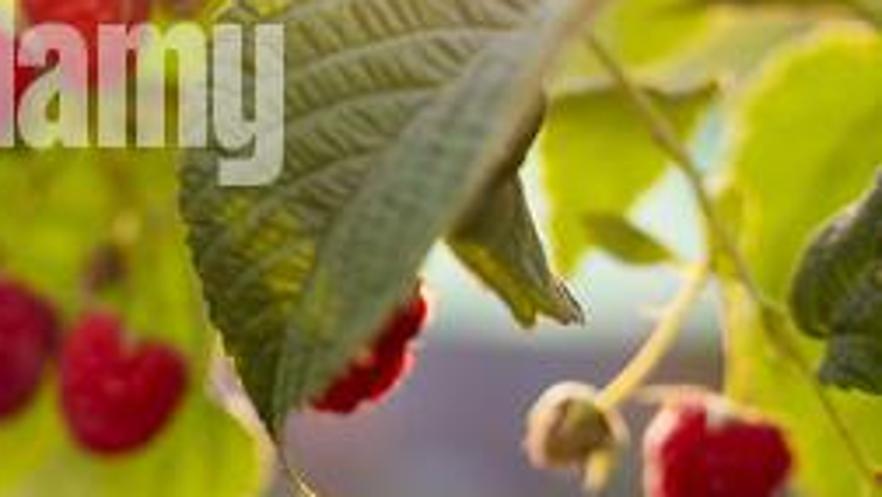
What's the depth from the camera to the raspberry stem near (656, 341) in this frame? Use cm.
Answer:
Its depth is about 55.4 cm.
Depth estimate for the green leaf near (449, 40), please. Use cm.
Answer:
38.9 cm.
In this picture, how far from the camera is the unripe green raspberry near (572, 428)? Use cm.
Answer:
It's 56.4 cm away.
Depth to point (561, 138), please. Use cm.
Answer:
It's 59.4 cm away.
